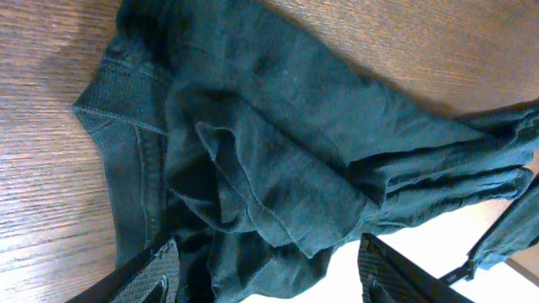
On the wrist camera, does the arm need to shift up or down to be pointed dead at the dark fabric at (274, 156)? Up
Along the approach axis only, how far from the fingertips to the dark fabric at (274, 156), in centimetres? Approximately 4.6cm
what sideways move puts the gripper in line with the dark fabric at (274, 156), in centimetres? 0.3cm right
